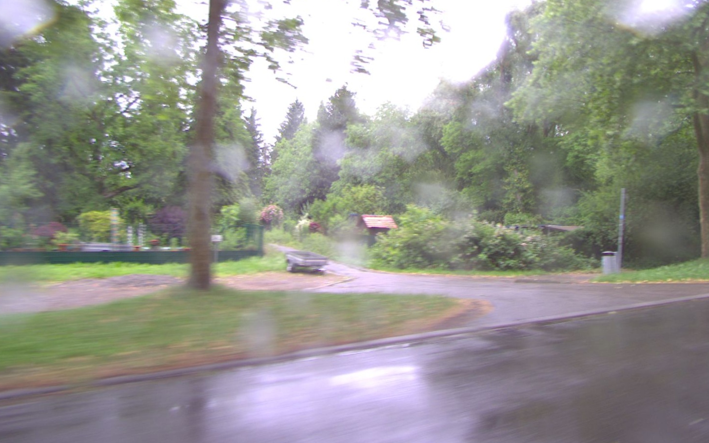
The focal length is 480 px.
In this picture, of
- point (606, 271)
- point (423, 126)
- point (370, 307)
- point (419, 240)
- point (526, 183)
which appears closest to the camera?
point (370, 307)

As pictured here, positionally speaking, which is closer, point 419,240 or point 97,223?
point 419,240

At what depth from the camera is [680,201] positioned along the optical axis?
80.4 feet

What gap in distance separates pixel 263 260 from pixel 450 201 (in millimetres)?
30825

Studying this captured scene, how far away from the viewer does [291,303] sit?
23.0ft

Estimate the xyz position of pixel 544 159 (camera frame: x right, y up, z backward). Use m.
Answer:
(20.48, 6.48, -52.40)

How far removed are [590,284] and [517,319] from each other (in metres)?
5.25

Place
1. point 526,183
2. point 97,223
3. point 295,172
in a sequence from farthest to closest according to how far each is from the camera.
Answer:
point 295,172 → point 526,183 → point 97,223

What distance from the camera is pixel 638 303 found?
8.92 metres

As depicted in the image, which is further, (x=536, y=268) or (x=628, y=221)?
(x=628, y=221)

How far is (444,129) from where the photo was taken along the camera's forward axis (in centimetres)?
5655

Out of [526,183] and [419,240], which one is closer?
[419,240]

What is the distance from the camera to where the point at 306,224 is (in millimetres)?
38502

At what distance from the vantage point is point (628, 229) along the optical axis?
27796 mm

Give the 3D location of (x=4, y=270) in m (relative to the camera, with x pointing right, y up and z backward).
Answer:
(-12.37, -1.65, -16.61)

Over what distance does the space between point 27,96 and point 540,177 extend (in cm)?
4669

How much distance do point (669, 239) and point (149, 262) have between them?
29006 millimetres

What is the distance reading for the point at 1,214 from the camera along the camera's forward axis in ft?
71.1

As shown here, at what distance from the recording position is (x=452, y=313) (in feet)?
25.0

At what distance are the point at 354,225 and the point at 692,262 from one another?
1915 cm

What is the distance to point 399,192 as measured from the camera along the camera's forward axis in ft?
200

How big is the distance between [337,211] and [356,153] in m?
30.2

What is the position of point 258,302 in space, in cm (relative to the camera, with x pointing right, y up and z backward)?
(-135, -110, -673)
